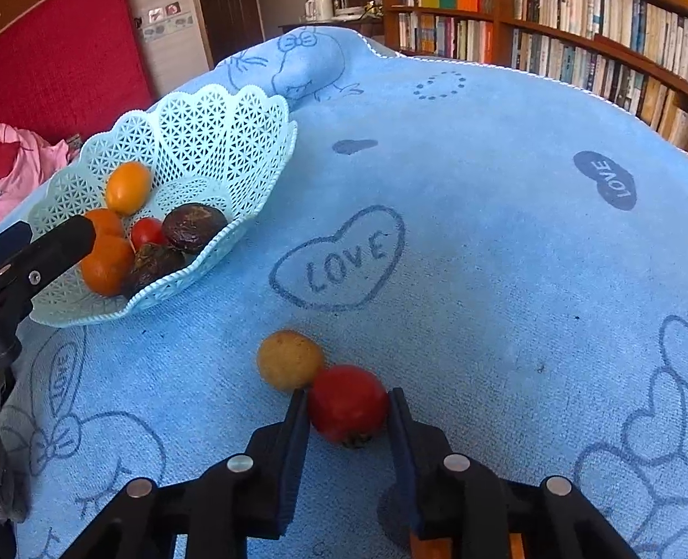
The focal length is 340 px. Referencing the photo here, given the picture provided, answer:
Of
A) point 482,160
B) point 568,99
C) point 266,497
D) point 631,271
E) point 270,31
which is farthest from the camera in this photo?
point 270,31

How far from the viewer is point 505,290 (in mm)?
158

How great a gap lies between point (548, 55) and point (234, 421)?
4.545ft

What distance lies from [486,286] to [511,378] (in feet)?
0.164

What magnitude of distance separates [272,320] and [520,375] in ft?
0.387

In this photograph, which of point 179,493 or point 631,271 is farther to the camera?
point 631,271

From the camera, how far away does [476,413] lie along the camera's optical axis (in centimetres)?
12.2

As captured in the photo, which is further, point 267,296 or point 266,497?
point 267,296

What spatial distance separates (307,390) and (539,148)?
10.48 inches

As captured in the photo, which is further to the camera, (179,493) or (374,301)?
(374,301)

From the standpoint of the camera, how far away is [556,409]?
0.116m

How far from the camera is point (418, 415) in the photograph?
12.5 centimetres

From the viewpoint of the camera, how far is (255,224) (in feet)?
0.690

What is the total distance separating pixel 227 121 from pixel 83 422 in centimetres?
23.5

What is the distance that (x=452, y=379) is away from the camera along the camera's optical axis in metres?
0.133

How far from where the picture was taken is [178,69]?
8.700ft

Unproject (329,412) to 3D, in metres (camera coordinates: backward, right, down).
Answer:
(-0.110, -0.005, 0.045)

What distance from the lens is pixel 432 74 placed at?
1.152ft

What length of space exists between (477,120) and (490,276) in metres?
0.195

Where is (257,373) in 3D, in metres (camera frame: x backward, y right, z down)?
(-0.145, -0.039, 0.041)

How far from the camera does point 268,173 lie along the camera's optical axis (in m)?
0.210

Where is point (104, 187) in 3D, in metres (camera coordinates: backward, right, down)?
(-0.233, -0.204, -0.084)

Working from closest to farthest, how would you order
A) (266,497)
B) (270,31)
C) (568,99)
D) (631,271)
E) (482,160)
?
(266,497) → (631,271) → (482,160) → (568,99) → (270,31)
